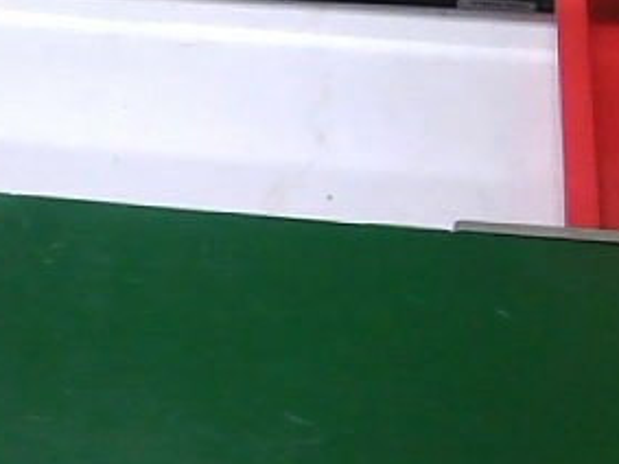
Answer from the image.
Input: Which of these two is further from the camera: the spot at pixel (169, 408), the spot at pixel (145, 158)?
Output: the spot at pixel (145, 158)
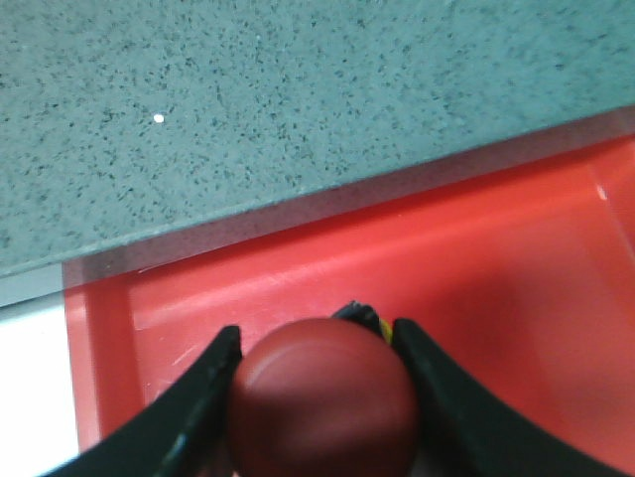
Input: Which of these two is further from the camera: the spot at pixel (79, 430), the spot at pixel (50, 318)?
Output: the spot at pixel (50, 318)
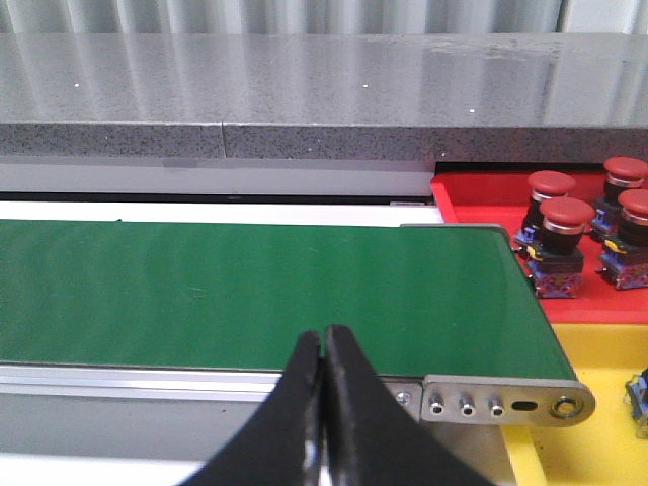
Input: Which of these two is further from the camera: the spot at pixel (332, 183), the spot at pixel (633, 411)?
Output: the spot at pixel (332, 183)
